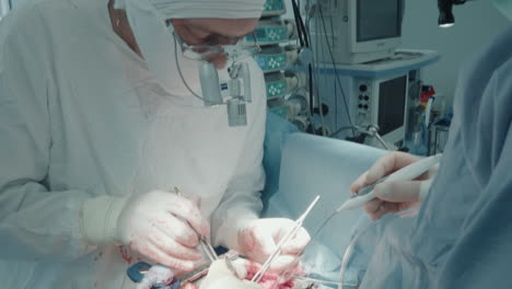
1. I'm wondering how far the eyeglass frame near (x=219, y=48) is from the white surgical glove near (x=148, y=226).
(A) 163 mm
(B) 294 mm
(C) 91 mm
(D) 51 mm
(B) 294 mm
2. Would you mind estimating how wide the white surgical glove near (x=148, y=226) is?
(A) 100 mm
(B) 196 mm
(A) 100 mm
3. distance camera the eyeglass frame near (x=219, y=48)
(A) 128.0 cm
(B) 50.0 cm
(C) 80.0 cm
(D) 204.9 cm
(C) 80.0 cm
